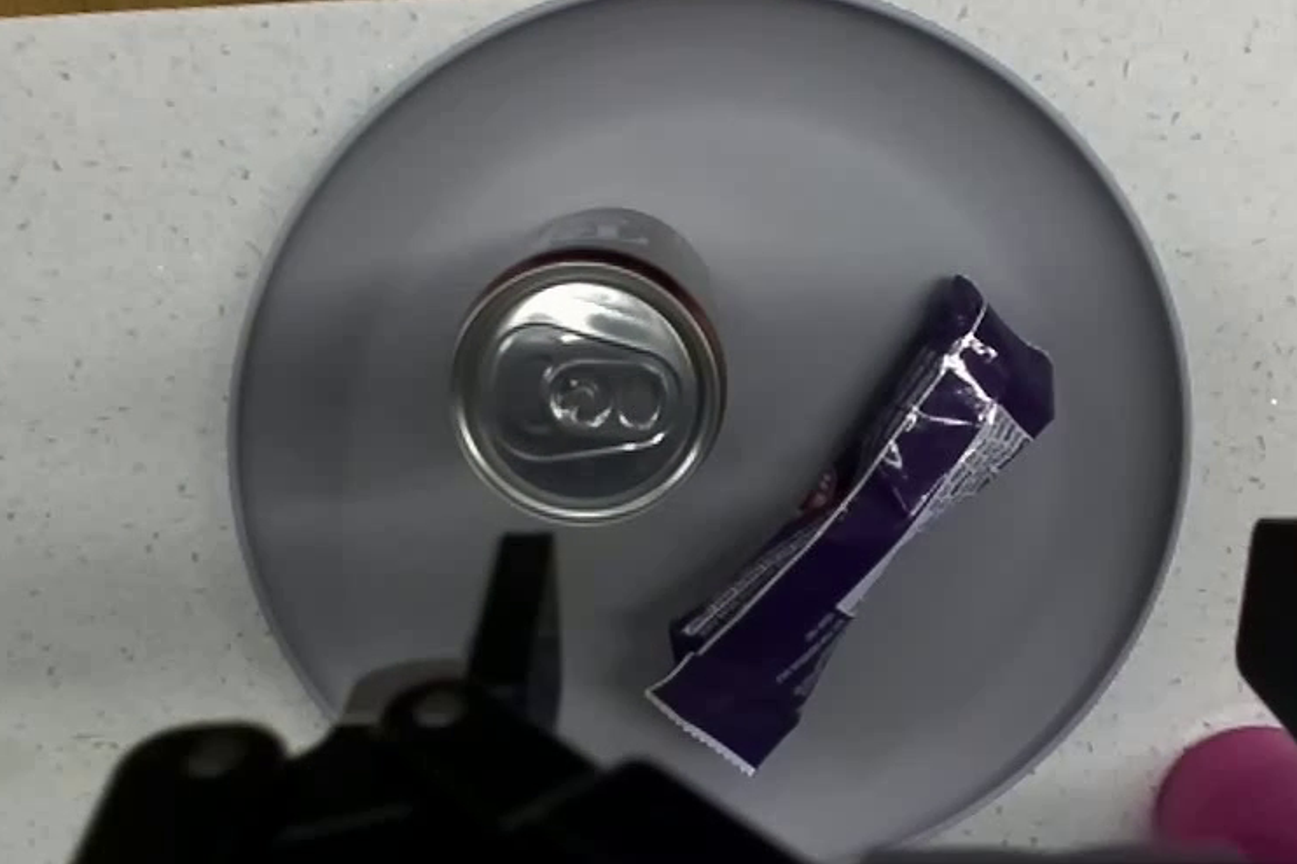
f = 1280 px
(1) Counting the can near 591,383 and the purple-wrapped bar near 965,410, how many lie further right in the image than the purple-wrapped bar near 965,410: none or one?
Solution: none
(2) If you tore the picture into two strips with a vertical tear separating the purple-wrapped bar near 965,410 from the can near 591,383, which strip would the can near 591,383 be on, the right or left strip?
Solution: left
